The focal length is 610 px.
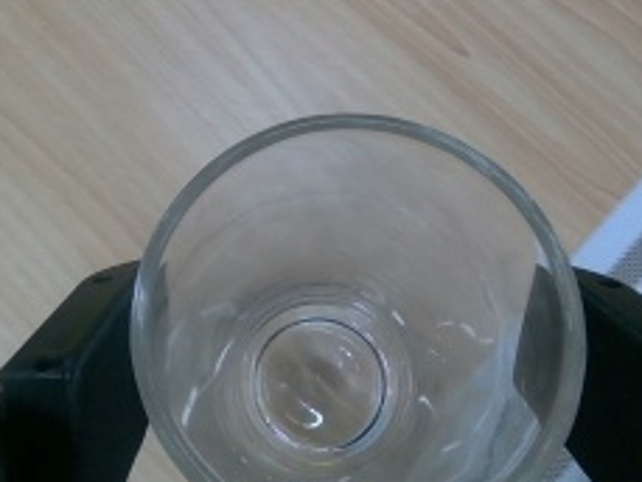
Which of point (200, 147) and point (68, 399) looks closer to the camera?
point (68, 399)

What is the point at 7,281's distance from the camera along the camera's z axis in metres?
0.215

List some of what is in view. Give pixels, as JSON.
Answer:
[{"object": "clear drinking glass", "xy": [357, 332]}]

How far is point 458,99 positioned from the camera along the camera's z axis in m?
0.261

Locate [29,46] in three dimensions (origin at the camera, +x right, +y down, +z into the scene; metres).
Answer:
(-0.120, -0.080, 0.247)

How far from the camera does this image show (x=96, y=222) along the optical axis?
22.6 centimetres

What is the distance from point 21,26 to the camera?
250mm

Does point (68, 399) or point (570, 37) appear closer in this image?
point (68, 399)

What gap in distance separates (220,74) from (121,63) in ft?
0.133

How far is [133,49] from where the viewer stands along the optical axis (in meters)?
0.252

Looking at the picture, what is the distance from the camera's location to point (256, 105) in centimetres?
25.0

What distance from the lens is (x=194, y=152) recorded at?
240 mm

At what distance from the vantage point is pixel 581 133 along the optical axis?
0.863 feet

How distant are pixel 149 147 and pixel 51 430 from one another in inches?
7.27

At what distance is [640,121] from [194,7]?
7.69 inches

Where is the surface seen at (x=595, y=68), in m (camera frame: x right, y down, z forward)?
(0.118, -0.074, 0.274)

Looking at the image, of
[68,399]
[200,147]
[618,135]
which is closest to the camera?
[68,399]

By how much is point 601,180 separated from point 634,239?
0.027 metres
